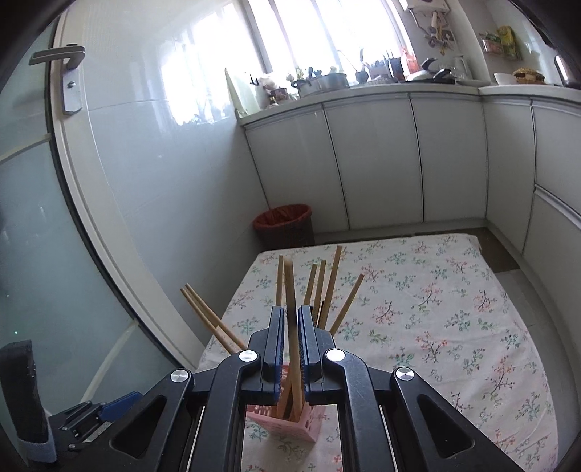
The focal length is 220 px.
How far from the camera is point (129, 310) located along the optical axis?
311 mm

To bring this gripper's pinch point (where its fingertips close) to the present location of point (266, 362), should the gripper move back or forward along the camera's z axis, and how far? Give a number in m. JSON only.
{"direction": "back", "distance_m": 0.053}

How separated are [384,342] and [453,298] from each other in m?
0.164

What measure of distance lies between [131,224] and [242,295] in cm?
32.4

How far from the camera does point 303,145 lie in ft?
3.106

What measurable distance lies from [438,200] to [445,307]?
32.61 inches

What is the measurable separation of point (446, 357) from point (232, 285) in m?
0.720

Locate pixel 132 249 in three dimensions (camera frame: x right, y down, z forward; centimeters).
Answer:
(-28.0, -1.0, 32.1)

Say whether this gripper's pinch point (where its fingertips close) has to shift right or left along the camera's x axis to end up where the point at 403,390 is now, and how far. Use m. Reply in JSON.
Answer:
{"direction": "right", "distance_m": 0.034}

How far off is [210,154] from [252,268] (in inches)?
18.48

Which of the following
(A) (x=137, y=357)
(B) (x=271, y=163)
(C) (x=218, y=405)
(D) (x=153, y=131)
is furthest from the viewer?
(B) (x=271, y=163)

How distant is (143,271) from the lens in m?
0.343

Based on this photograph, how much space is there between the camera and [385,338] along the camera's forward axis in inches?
12.73

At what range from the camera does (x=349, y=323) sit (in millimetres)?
372

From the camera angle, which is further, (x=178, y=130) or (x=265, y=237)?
(x=265, y=237)

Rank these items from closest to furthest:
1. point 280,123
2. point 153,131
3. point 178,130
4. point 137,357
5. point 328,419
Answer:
1. point 328,419
2. point 137,357
3. point 153,131
4. point 178,130
5. point 280,123

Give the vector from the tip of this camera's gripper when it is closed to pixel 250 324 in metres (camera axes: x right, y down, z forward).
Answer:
(-0.085, 0.102, 0.303)

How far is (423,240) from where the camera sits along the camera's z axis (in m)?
0.498

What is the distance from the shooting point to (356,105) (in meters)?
0.783

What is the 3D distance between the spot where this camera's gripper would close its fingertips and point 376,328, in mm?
273

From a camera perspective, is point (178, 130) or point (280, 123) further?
point (280, 123)

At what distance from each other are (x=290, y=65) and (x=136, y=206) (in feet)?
4.938

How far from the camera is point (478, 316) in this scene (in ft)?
0.910

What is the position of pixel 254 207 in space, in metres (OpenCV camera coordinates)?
(-0.174, -0.224, 1.021)

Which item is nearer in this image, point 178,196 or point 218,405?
point 218,405

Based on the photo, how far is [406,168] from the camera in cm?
87.9

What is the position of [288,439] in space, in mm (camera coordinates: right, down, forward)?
(-4, 245, 224)
